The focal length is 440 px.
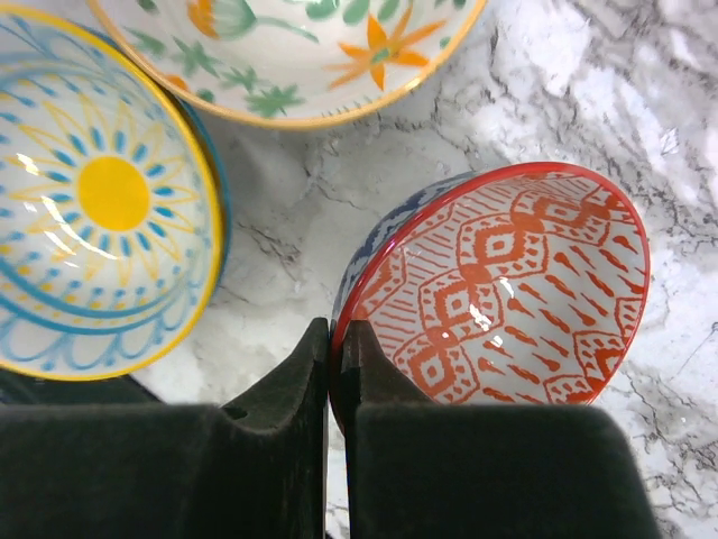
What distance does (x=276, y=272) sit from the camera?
0.217 m

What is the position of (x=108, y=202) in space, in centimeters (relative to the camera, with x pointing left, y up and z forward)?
(10.7, 2.9, 18.5)

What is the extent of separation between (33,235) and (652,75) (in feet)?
0.888

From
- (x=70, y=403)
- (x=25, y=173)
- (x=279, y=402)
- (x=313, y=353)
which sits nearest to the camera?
(x=279, y=402)

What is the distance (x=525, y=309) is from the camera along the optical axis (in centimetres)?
18.3

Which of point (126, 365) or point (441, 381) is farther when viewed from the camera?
point (441, 381)

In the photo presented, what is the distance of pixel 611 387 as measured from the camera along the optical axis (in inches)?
9.25

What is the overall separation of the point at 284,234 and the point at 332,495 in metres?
0.134

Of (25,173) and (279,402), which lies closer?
(279,402)

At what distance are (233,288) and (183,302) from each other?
6.1cm

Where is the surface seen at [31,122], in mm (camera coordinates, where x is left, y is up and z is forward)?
(127, 57, 169)

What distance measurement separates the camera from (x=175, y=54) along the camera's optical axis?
130mm

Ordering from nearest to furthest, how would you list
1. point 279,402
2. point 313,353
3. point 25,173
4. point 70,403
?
point 279,402
point 313,353
point 25,173
point 70,403

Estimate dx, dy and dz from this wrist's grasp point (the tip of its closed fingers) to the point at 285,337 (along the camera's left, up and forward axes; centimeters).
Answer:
(3.2, -1.6, 7.9)

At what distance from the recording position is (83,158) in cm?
17.9

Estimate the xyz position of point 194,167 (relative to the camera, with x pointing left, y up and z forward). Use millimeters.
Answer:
(51, 31, 134)

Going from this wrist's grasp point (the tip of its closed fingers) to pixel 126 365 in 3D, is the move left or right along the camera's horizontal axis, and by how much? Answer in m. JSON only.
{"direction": "left", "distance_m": 0.079}

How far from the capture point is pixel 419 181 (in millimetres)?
201

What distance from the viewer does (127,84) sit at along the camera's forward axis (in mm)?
141

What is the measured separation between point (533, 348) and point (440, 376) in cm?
4.1

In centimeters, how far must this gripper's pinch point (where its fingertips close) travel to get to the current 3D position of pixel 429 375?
5.1

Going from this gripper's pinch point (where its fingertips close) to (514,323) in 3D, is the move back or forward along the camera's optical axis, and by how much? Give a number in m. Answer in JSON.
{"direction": "forward", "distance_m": 0.036}

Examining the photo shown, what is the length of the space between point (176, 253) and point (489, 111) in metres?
0.148

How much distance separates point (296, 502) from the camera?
0.061 m

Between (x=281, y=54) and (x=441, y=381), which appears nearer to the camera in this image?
(x=281, y=54)

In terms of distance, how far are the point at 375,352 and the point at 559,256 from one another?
0.099 metres

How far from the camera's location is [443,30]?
12.6 centimetres
